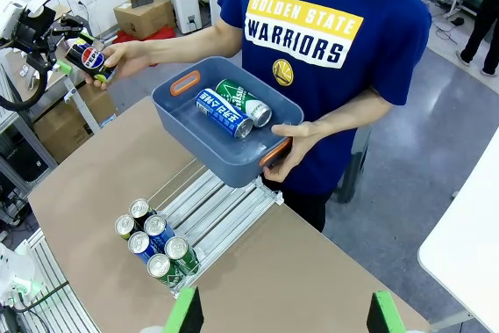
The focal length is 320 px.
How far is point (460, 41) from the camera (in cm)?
278.2
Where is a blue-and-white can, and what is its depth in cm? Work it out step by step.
Pixel: (213, 104)
Opposite edges: (216, 122), (231, 103)
Size in pixels = √((231 − 216)² + (122 − 103)²) = 24 px
Actual size ≈ 4.9 cm
Distance from the camera = focal length × actual size / size in pixels = 320 × 4.9 / 24 = 65.3 cm
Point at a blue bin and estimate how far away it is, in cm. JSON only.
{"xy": [170, 97], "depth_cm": 64.1}
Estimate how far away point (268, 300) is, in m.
0.733
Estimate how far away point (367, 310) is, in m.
0.720
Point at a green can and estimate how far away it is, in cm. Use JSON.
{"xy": [229, 89], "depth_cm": 64.5}
